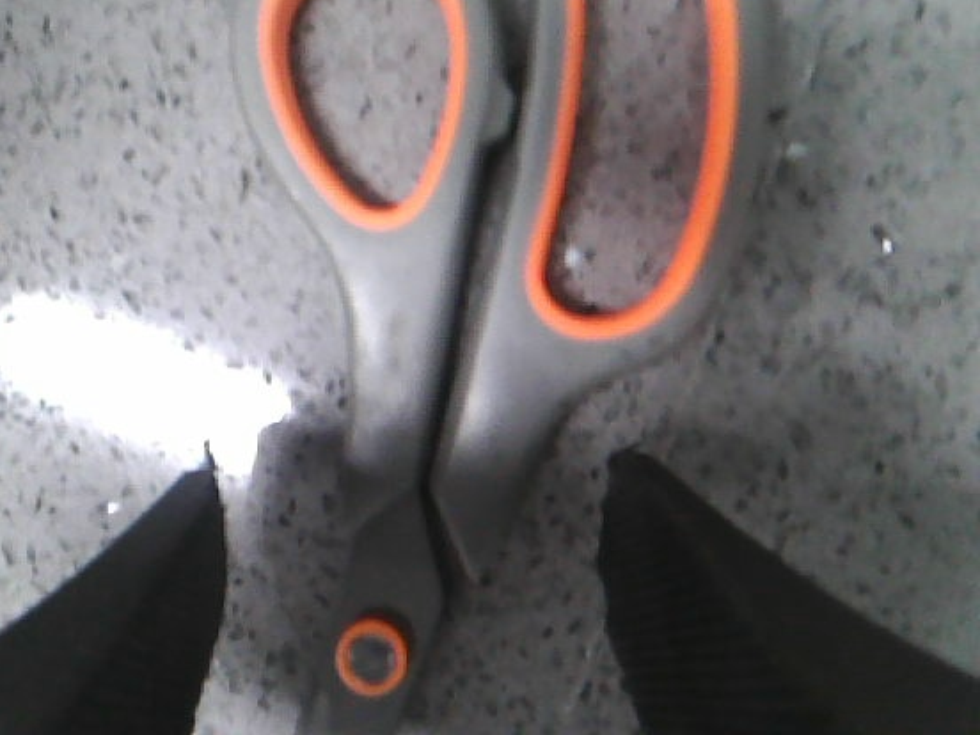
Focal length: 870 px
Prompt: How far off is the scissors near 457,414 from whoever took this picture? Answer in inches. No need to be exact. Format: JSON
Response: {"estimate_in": 5}

